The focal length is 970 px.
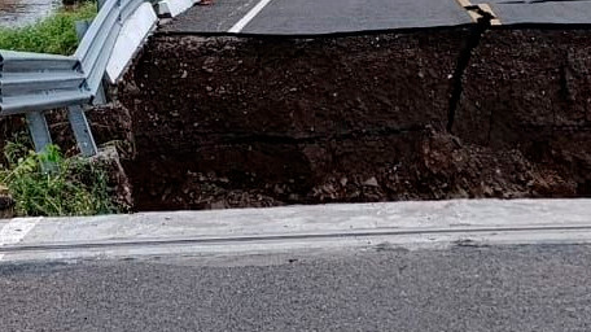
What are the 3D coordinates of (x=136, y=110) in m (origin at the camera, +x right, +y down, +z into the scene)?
(-1.70, -0.59, 10.49)

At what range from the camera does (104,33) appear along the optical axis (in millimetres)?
9172

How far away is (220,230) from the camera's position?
504cm

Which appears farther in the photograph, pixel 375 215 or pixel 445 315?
pixel 375 215

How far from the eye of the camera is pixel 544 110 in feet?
36.6

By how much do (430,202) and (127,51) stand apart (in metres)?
5.69

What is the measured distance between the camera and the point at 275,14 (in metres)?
13.0

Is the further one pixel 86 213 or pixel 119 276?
pixel 86 213

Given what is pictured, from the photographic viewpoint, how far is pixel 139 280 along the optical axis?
4.41 meters

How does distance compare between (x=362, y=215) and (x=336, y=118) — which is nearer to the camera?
(x=362, y=215)

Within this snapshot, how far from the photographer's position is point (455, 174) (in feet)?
35.1

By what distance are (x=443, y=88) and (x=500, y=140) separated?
2.96 ft

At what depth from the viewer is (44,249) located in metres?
4.85

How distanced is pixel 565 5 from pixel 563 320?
10.3m

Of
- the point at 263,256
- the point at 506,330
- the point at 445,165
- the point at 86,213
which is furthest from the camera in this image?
the point at 445,165

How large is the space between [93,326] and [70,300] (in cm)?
31

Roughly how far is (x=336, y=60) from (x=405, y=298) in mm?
7098

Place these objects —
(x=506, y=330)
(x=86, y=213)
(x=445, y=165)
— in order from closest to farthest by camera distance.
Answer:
(x=506, y=330)
(x=86, y=213)
(x=445, y=165)

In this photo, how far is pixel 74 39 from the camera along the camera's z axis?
10698mm

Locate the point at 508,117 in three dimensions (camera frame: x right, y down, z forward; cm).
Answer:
(246, -56, 1111)

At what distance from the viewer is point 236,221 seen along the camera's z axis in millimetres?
5203

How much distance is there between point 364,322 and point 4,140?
18.3 ft

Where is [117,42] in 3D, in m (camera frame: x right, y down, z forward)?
(-1.84, -1.28, 10.06)
